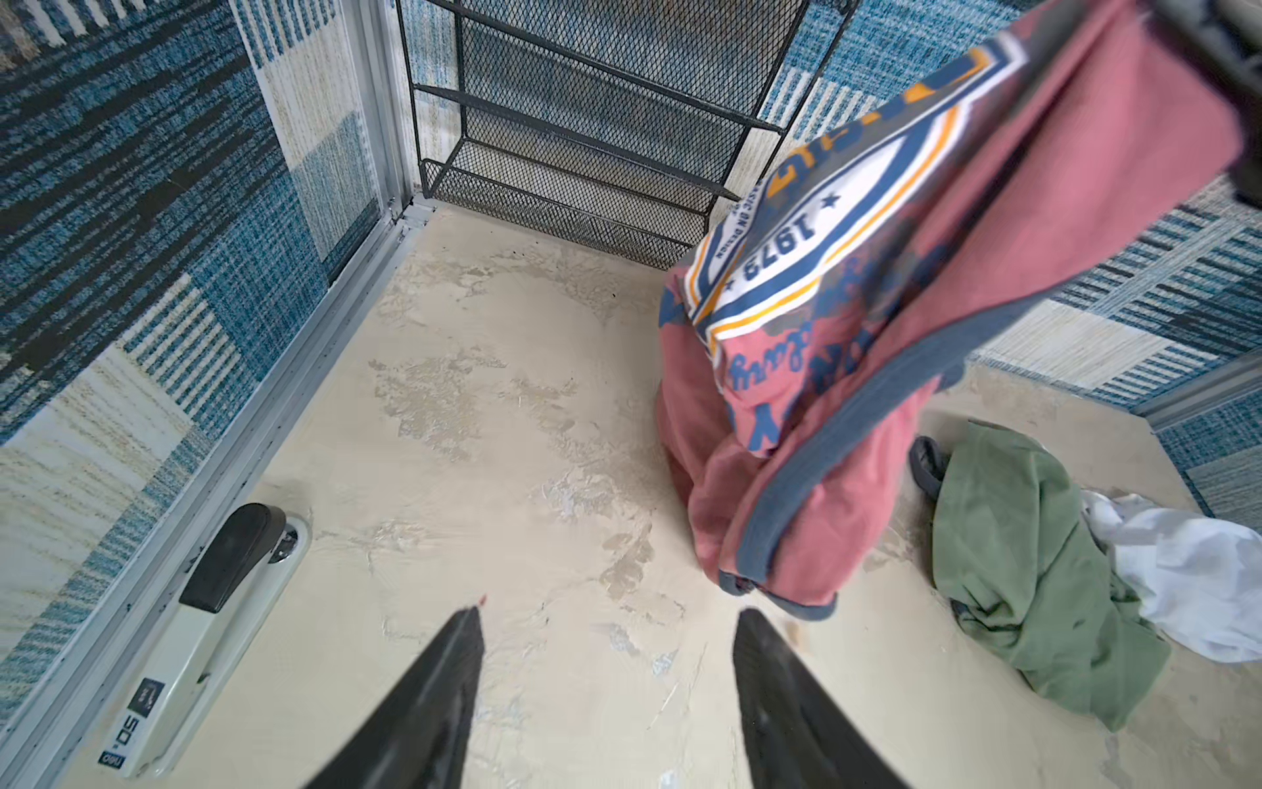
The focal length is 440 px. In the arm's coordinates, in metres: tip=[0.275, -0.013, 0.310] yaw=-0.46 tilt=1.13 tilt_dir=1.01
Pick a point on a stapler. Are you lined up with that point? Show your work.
Stapler: pixel (204, 615)
Going straight down, the gripper lands at: (516, 712)
Offset right in the picture: about -0.200 m
Offset up in the picture: about 0.044 m
Picture right, in the arm's axes = (cos(yaw), sin(yaw)) = (cos(-0.46), sin(-0.46)) = (0.896, -0.444)
Picture up, in the arm's axes = (-sin(yaw), cos(yaw)) = (0.444, 0.896)
Move = offset right * picture right + offset up * picture up = -0.200 * (0.896, -0.444) + 0.044 * (0.444, 0.896) = (-0.160, 0.128) m
Goal = tip + move = (0.275, -0.013) + (-0.160, 0.128) = (0.115, 0.115) m
Distance to move = sqrt((-0.160)^2 + 0.128^2) = 0.205 m
Lined up (within 0.02 m)? 0.205 >= 0.02, so no
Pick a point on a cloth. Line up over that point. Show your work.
Cloth: pixel (957, 239)
Going straight down, the gripper lands at: (516, 712)
Offset right in the picture: about 0.138 m
Offset up in the picture: about 0.130 m
Picture right, in the arm's axes = (cos(yaw), sin(yaw)) = (cos(-0.46), sin(-0.46)) = (0.896, -0.444)
Picture up, in the arm's axes = (-sin(yaw), cos(yaw)) = (0.444, 0.896)
Move = offset right * picture right + offset up * picture up = 0.138 * (0.896, -0.444) + 0.130 * (0.444, 0.896) = (0.181, 0.055) m
Goal = tip + move = (0.275, -0.013) + (0.181, 0.055) = (0.456, 0.042) m
Distance to move = sqrt(0.181^2 + 0.055^2) = 0.189 m
Lined up to begin with (within 0.02 m)? 0.189 >= 0.02, so no
